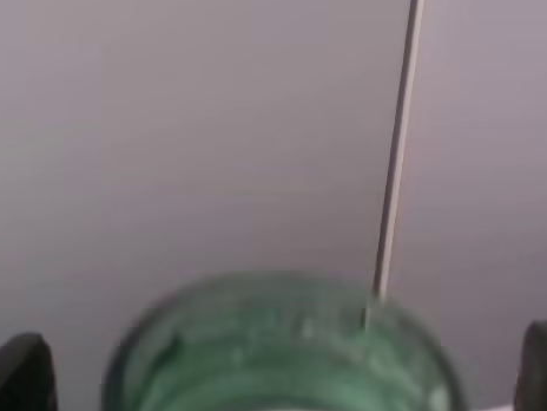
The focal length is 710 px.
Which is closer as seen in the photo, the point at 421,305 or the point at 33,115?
the point at 33,115

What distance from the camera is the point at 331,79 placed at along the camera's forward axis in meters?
0.428

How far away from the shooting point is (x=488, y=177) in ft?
1.647

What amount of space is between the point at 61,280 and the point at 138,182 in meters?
0.077

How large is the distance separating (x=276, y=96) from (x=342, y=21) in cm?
5.7

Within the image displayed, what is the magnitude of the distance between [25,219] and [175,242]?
0.300 feet

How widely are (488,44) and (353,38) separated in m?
0.092

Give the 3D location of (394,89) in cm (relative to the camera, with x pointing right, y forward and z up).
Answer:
(7.5, 44.5, 7.2)

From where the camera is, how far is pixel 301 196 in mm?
464

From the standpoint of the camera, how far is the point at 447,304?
55.0 centimetres

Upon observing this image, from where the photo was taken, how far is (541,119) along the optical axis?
1.613 feet

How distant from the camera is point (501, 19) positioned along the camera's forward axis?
442mm

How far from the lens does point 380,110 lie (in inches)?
17.72

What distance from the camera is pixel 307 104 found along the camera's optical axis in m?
0.431

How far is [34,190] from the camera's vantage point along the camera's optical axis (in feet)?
1.317

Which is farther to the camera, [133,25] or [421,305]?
[421,305]

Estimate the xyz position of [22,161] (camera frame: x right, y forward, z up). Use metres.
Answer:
(-0.137, 0.391, 0.024)

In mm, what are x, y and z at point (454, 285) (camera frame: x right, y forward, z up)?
(135, 543, -59)

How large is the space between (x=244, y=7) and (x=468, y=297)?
0.293m

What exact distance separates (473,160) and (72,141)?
10.45 inches
